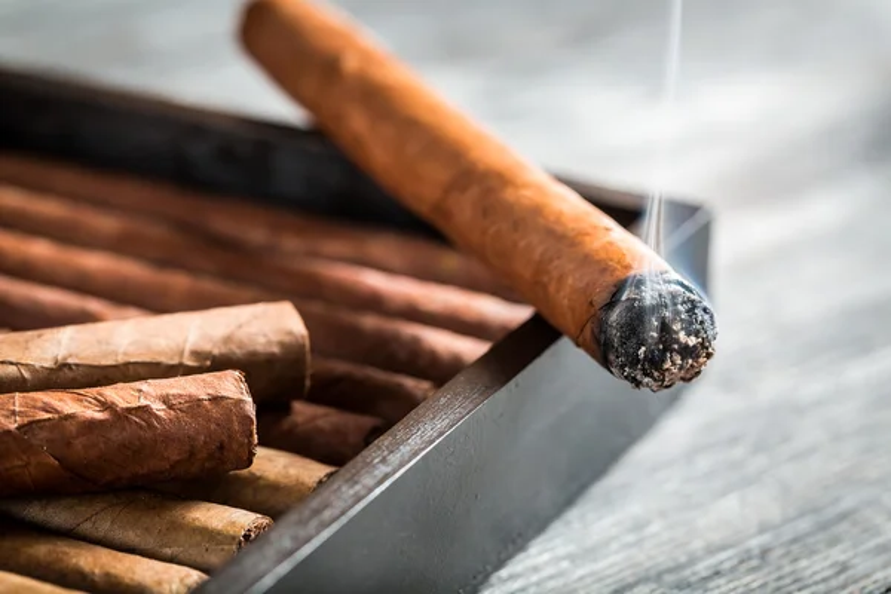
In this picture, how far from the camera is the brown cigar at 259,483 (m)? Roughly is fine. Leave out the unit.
0.39

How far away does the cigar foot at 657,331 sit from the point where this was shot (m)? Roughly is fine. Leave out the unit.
0.39

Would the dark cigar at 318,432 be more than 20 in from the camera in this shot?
no

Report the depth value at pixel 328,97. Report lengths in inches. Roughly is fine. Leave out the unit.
20

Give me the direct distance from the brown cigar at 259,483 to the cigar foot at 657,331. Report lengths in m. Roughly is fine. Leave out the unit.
0.08

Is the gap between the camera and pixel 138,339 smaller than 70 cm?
yes

